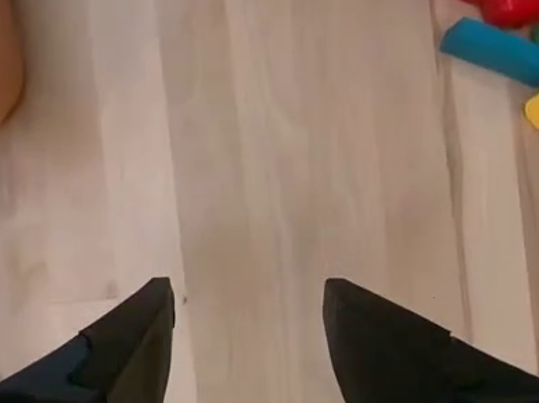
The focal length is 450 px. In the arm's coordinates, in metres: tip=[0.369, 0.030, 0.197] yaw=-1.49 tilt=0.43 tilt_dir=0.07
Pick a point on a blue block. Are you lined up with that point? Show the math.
Blue block: at (478, 42)
Where the gripper would land: (225, 277)
Gap right in the image ≈ 0.163 m
Gap up in the image ≈ 0.150 m
Image right, in the arm's axes = (cos(yaw), sin(yaw)) = (cos(-1.49), sin(-1.49)) = (0.081, -0.997)
Image up, in the arm's axes = (-sin(yaw), cos(yaw)) = (0.997, 0.081)
Move = gap right × image right + gap up × image up = 0.163 × (0.081, -0.997) + 0.150 × (0.997, 0.081) = (0.163, -0.150) m
New position = tip + move = (0.369, 0.030) + (0.163, -0.150) = (0.532, -0.120) m
Distance to move = √(0.163² + (-0.150)²) = 0.222 m
Lined up (within 0.02 m)? 0.222 ≥ 0.02, so no
